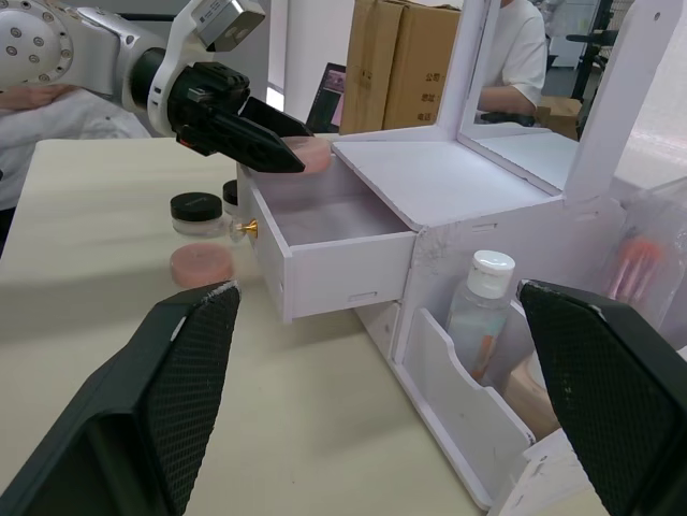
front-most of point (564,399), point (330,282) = point (564,399)
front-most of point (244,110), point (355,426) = point (355,426)
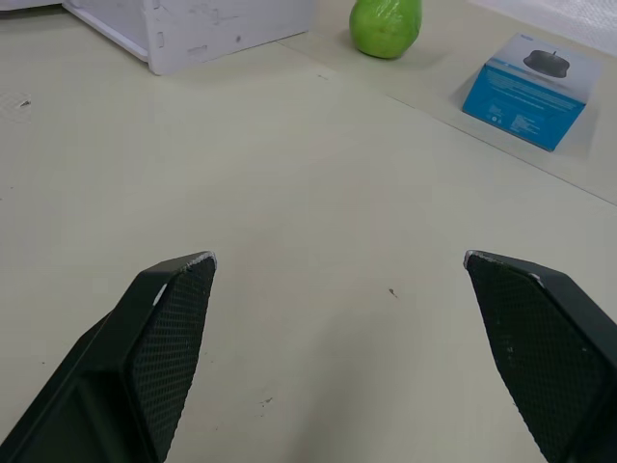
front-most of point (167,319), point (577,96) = point (167,319)
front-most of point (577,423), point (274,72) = point (577,423)
